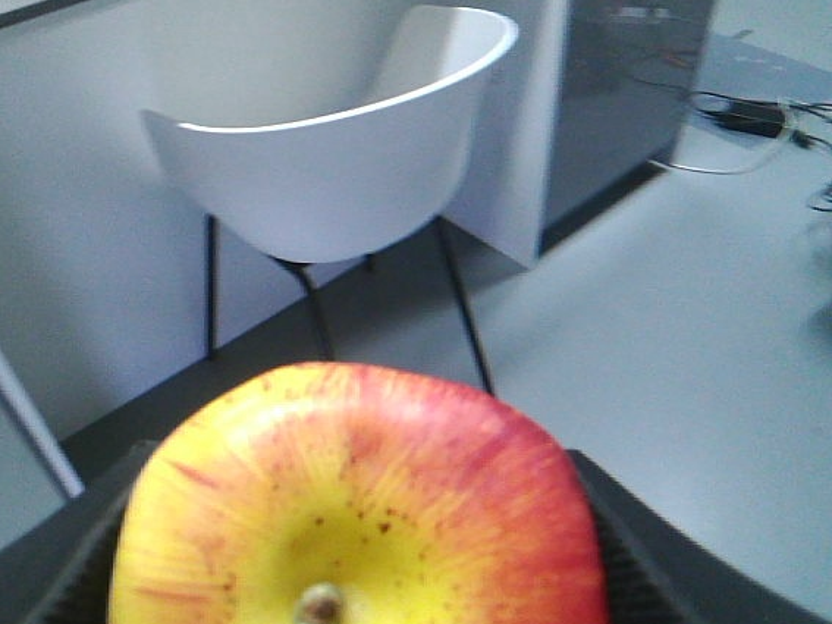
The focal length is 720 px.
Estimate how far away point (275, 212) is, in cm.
103.0
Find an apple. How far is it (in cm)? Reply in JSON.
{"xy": [364, 546], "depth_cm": 9.1}
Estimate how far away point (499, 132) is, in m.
1.66
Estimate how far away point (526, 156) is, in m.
1.64
